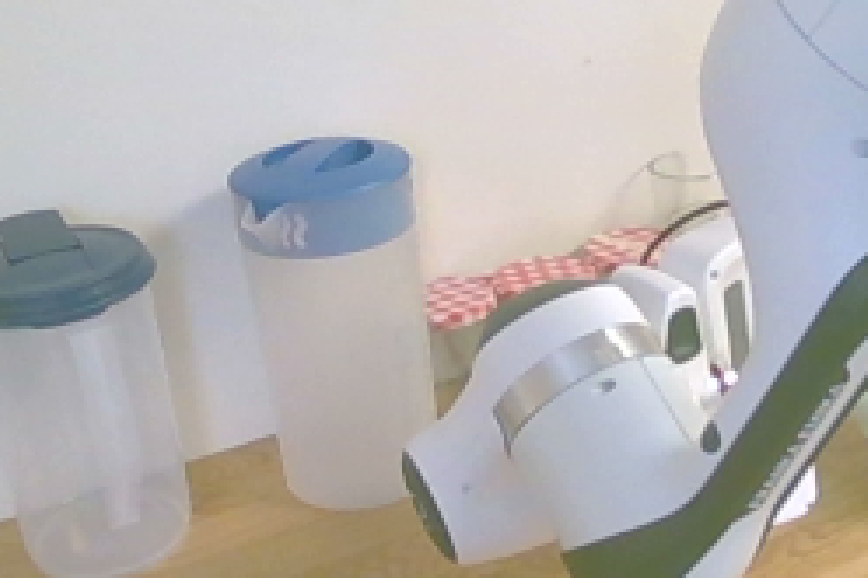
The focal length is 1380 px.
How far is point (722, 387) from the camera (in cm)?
80.8
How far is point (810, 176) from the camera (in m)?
0.519
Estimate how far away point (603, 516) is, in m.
0.649
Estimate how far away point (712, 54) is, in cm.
53.9
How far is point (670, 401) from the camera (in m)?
0.668
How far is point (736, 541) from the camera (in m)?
0.633
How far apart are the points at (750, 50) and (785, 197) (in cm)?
5.7
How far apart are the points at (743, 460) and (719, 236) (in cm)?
24.4
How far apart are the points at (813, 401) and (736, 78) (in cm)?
13.7
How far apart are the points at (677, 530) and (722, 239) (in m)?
0.230
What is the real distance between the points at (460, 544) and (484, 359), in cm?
10.2
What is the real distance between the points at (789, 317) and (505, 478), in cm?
22.7
